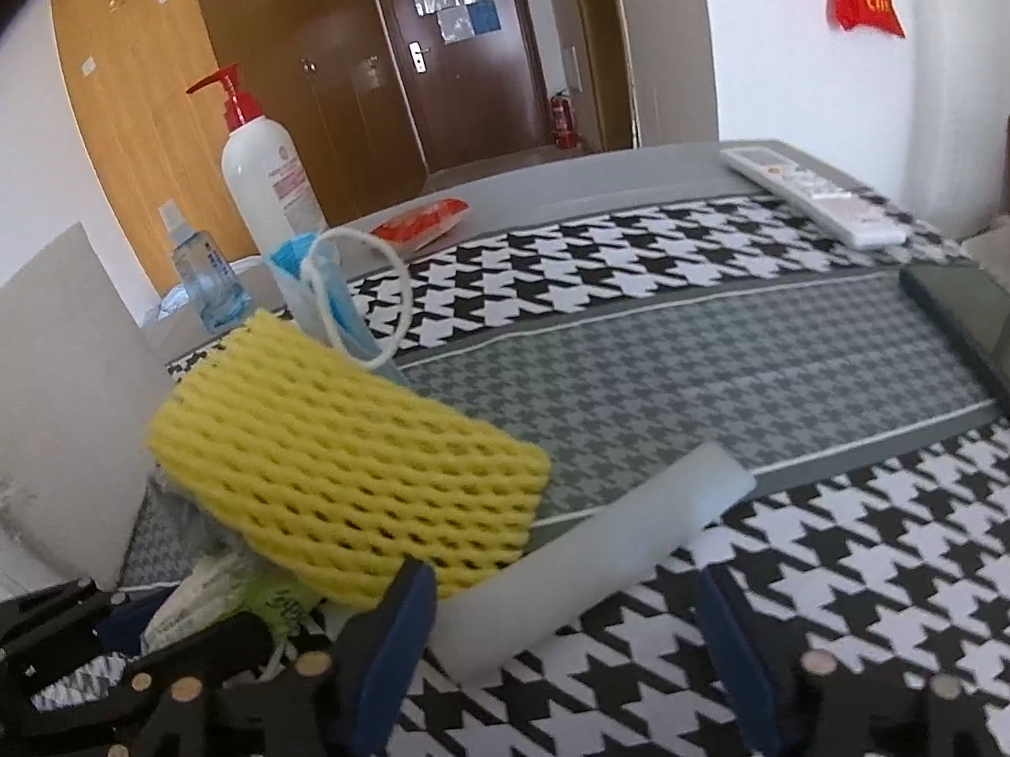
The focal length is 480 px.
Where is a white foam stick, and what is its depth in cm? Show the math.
Position in the image: (612, 549)
Edge pixels: (572, 529), (611, 594)
Size in pixels = sqrt((611 - 572)^2 + (594 - 529)^2) = 76 px
True size ≈ 2.1 cm
Distance = focal length * true size / size in pixels = 480 * 2.1 / 76 = 13.3 cm
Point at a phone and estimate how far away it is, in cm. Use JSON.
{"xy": [943, 291], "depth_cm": 17.9}
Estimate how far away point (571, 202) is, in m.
0.326
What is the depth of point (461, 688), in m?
0.119
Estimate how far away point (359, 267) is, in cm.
32.1
